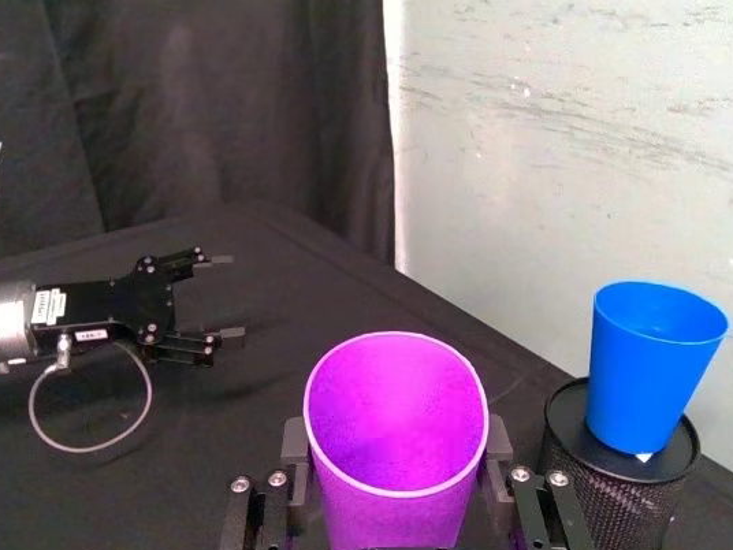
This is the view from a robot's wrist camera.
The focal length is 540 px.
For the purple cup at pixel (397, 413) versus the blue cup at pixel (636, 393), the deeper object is the blue cup.
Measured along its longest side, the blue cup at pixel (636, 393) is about 9.5 cm.
